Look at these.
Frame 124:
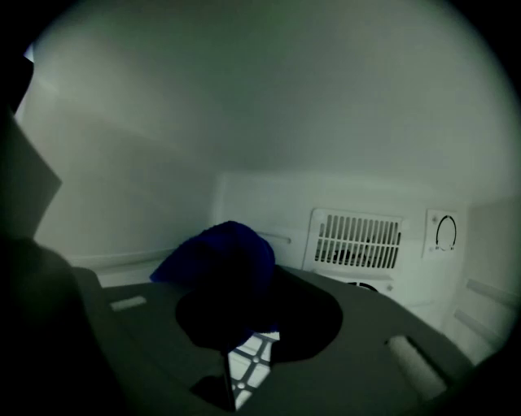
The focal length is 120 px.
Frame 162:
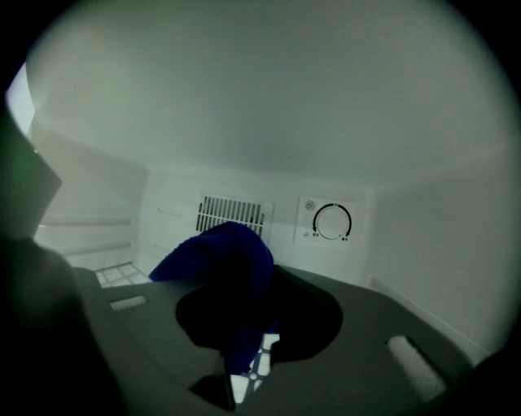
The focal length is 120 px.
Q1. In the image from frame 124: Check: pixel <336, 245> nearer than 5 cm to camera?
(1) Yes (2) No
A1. (2) No

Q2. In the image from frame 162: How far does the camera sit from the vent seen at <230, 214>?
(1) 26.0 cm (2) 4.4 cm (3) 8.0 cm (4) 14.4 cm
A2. (4) 14.4 cm

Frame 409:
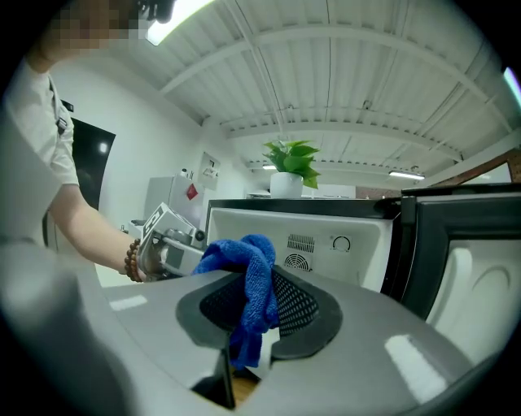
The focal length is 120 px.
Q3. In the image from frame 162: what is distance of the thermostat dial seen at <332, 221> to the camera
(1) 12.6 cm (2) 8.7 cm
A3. (1) 12.6 cm

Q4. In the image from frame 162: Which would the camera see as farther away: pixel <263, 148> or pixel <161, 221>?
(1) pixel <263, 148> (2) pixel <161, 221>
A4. (2) pixel <161, 221>

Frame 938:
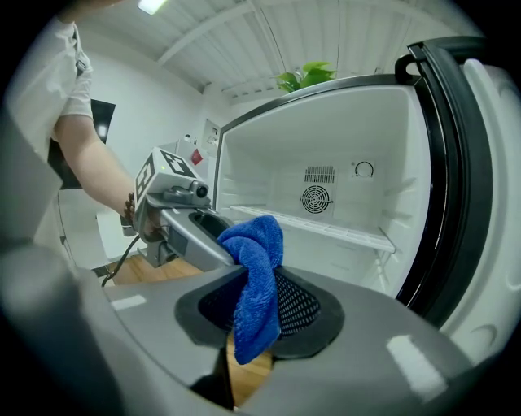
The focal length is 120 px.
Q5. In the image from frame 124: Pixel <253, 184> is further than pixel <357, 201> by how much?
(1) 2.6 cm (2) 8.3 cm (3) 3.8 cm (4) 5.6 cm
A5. (3) 3.8 cm

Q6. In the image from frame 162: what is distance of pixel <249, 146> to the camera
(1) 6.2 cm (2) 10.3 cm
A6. (2) 10.3 cm

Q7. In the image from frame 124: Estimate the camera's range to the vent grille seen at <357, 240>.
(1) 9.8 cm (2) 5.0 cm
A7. (1) 9.8 cm

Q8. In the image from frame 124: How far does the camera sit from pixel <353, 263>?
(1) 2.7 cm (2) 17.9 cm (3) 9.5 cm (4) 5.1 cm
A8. (3) 9.5 cm

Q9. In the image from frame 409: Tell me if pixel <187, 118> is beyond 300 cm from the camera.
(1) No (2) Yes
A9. (1) No

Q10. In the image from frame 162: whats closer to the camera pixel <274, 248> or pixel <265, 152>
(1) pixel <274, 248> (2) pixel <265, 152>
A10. (2) pixel <265, 152>

